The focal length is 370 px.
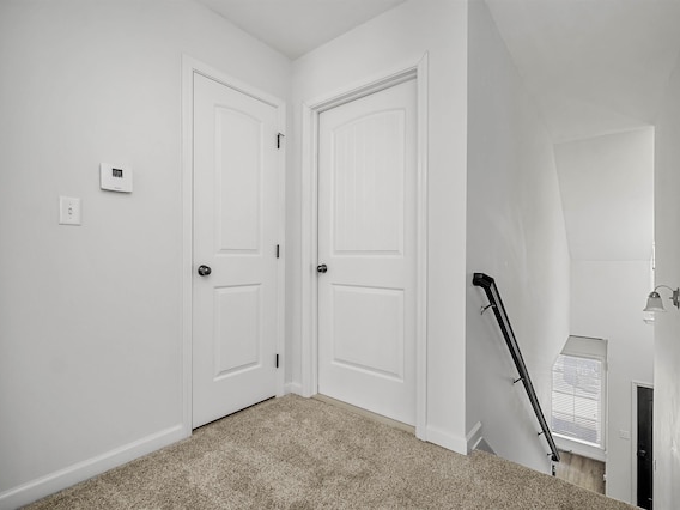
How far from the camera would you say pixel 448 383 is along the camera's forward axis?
194 cm

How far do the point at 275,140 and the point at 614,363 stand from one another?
661 cm

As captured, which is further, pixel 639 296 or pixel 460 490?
pixel 639 296

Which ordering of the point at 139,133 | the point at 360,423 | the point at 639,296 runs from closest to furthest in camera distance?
1. the point at 139,133
2. the point at 360,423
3. the point at 639,296

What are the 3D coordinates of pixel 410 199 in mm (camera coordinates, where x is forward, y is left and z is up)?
(2202, -417, 330)

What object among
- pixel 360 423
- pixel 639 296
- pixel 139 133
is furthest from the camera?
pixel 639 296

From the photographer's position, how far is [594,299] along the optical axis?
6.22 metres

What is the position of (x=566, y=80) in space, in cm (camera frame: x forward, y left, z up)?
(303, -187, 143)

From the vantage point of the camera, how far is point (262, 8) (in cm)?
218

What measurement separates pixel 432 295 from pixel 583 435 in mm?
7396

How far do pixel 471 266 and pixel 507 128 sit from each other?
1.25 meters

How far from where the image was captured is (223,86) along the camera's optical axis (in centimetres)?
226

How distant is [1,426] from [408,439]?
1.79m

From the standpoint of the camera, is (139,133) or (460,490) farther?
(139,133)

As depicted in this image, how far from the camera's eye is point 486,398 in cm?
220

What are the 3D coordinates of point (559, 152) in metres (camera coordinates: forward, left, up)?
(4.62, -2.75, 1.28)

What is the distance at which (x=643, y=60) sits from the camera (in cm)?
267

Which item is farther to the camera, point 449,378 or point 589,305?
point 589,305

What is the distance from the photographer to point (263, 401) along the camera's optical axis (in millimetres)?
2515

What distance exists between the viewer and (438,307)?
6.50 feet

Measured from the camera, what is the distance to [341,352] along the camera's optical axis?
8.31 feet

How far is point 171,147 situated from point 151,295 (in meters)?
0.78

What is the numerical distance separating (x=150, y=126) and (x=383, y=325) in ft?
5.60
